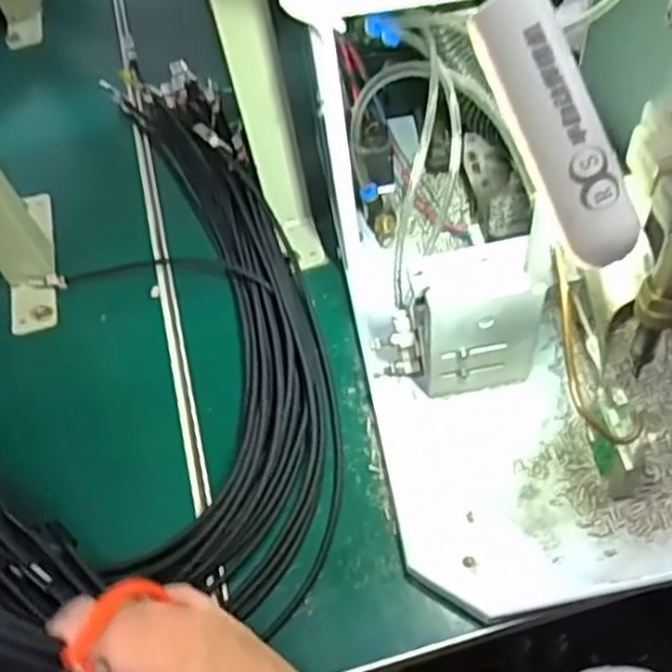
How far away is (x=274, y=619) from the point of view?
1.219 feet

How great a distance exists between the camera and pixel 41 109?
735 millimetres

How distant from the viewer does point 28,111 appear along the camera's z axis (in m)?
0.729

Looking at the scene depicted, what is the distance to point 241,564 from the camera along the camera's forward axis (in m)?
0.393

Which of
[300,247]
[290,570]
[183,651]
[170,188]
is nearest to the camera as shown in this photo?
[183,651]

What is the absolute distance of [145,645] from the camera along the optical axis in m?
0.275

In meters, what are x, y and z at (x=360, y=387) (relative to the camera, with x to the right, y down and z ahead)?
(0.016, 0.033, 0.454)

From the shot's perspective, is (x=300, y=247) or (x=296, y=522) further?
(x=300, y=247)

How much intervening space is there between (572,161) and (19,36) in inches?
25.14

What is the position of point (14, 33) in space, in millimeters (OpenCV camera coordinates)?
(-276, -258, 713)

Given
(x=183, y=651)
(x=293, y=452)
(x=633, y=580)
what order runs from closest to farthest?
1. (x=183, y=651)
2. (x=633, y=580)
3. (x=293, y=452)

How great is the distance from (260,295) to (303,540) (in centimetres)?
16.9

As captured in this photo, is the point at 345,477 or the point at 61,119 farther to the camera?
the point at 61,119

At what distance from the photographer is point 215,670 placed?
0.901 ft

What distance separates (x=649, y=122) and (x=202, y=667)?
0.258 meters

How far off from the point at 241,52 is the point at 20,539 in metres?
0.292

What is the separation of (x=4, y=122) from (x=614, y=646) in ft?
2.276

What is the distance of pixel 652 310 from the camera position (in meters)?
0.280

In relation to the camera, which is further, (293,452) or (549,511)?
(293,452)

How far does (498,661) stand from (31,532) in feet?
1.155

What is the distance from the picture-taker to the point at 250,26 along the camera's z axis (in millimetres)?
432

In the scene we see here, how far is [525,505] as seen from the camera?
0.380m

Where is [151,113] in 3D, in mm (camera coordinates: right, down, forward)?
(-143, -172, 628)
